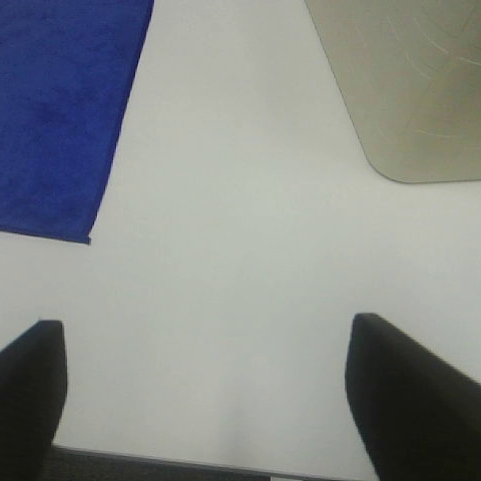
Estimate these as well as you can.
Depth aside, aligning with the royal-blue rectangular microfibre towel located at (6, 92) needs a move of 0.17m left and 0.02m up.
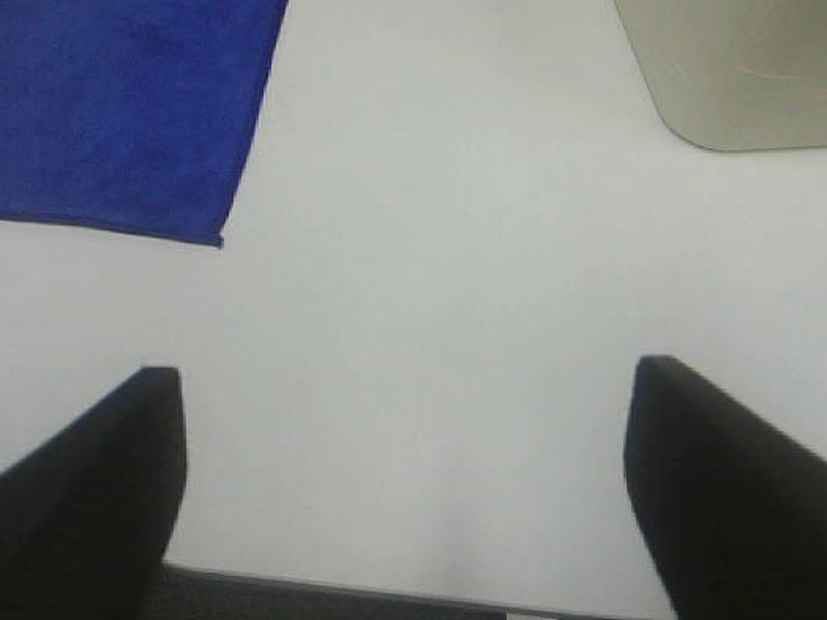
Depth aside, aligning with the royal-blue rectangular microfibre towel located at (90, 8) needs a move of 0.17m left and 0.02m up.
